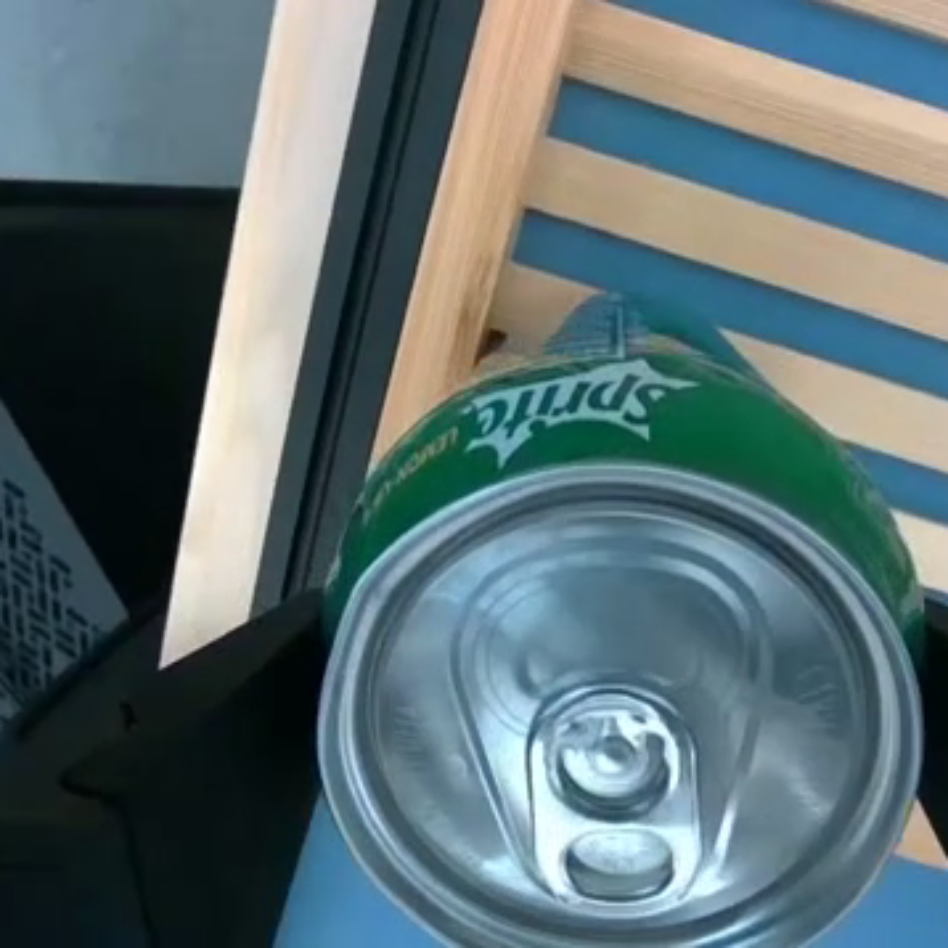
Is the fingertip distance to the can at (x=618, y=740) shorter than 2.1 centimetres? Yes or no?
no
